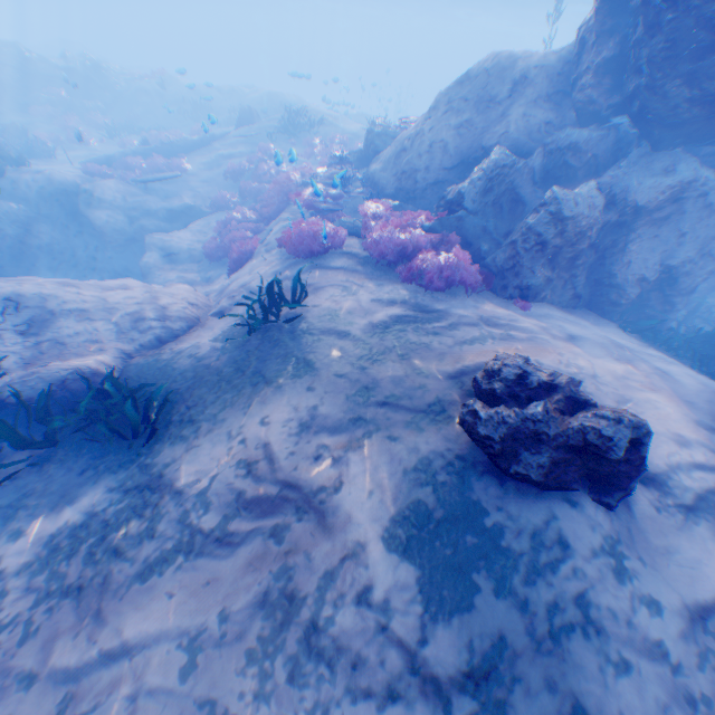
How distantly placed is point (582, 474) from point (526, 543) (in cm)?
103

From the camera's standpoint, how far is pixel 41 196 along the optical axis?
15.4m

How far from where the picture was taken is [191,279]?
1261 centimetres

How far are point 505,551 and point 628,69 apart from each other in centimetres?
998

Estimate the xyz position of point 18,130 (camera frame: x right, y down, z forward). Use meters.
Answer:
(-19.56, -13.12, 20.62)

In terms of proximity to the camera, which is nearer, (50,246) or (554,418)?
(554,418)

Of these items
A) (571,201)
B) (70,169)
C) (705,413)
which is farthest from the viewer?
(70,169)

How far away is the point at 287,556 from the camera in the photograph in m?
3.93

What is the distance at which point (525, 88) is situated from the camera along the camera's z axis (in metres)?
9.74

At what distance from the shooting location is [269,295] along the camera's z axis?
6488 mm

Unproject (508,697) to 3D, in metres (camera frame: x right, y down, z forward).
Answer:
(1.37, 3.07, 3.23)

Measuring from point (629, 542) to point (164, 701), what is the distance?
506cm

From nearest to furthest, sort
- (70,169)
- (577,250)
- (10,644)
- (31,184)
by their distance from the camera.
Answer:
(10,644), (577,250), (31,184), (70,169)

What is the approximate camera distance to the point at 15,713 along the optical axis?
351 cm

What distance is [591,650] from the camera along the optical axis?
344cm

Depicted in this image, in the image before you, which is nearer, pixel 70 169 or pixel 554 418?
pixel 554 418

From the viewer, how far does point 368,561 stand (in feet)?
12.3

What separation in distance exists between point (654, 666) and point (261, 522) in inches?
165

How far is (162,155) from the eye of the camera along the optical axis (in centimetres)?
2008

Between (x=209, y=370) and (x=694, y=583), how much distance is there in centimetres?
711

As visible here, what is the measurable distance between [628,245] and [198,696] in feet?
37.3

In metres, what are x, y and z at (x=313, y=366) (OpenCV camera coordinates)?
(-0.69, 0.15, 5.59)

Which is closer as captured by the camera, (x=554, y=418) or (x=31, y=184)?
(x=554, y=418)
